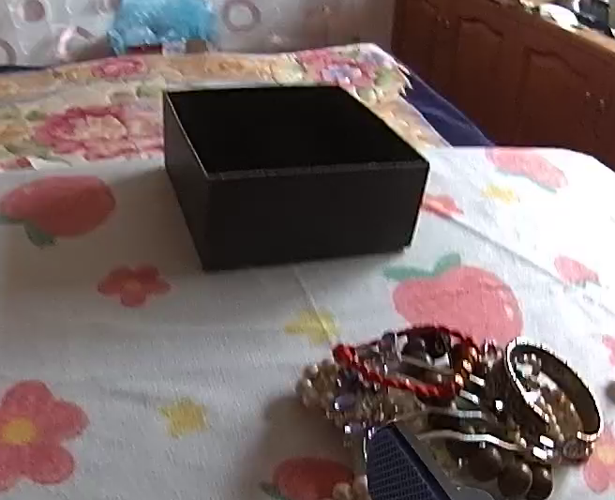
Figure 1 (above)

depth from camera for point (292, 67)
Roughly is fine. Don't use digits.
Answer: One hundred forty-five centimetres
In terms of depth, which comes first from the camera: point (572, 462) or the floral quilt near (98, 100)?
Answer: Point (572, 462)
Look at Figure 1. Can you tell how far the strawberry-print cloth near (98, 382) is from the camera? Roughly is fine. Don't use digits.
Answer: Twenty-three centimetres
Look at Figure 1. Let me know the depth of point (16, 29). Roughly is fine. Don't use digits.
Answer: One hundred seventy-nine centimetres
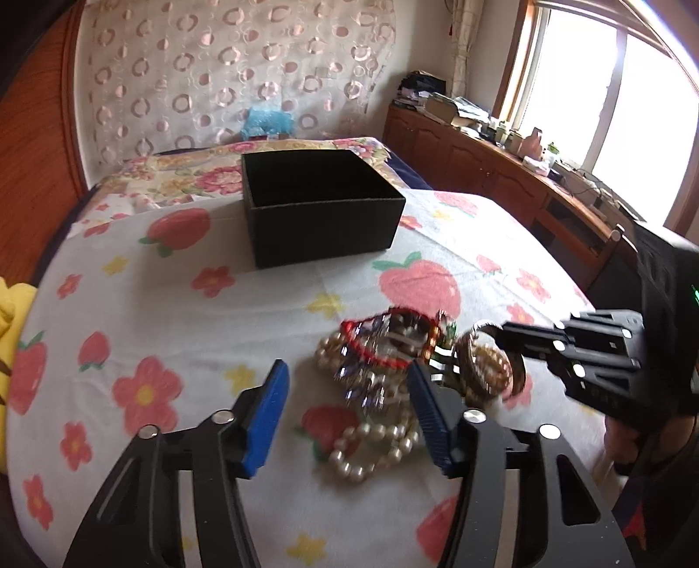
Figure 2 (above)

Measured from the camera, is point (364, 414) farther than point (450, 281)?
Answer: No
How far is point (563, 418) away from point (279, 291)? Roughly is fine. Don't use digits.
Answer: Twenty-six centimetres
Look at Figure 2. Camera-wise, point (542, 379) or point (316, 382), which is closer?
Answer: Point (316, 382)
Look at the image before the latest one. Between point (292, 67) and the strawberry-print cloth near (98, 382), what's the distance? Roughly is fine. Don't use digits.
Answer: One hundred thirty-three centimetres
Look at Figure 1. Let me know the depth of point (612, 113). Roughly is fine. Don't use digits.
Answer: One hundred thirty-nine centimetres
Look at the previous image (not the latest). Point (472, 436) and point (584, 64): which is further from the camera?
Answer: Point (584, 64)
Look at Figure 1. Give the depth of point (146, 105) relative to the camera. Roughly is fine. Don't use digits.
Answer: One hundred twenty-one centimetres
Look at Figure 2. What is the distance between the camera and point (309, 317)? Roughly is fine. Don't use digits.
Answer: Nineteen centimetres
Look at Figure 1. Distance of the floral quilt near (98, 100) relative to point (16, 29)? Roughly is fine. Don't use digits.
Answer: Ninety-three centimetres
